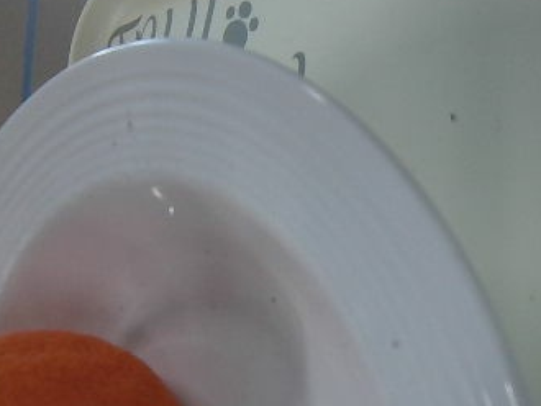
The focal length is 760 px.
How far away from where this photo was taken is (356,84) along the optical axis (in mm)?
251

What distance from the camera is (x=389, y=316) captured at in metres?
0.121

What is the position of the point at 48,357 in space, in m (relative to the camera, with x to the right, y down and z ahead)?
(-0.052, 0.037, 0.186)

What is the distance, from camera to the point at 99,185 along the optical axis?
181mm

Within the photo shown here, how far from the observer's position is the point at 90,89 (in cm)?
17.8

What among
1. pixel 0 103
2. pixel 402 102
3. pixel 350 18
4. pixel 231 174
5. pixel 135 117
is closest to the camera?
pixel 231 174

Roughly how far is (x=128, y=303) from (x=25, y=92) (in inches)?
11.33

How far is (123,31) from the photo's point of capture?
367 millimetres

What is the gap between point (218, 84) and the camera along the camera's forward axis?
0.150 metres

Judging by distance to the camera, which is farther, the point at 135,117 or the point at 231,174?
the point at 135,117

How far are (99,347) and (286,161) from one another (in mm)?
86

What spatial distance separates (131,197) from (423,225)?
0.265 feet

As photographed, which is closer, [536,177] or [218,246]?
[218,246]

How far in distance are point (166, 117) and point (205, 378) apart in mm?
68

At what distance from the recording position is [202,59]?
0.153 meters

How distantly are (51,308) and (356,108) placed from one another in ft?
0.367

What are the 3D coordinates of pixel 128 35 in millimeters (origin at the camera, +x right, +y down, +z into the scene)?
(-64, -76, 365)

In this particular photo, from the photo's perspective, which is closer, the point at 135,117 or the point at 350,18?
the point at 135,117

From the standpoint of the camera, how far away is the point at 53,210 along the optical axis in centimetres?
19.4

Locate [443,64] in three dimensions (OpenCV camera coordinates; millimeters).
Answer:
(52, -41, 225)

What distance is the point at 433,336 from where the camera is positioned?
116 mm

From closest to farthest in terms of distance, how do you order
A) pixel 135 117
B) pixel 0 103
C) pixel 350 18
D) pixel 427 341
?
pixel 427 341, pixel 135 117, pixel 350 18, pixel 0 103
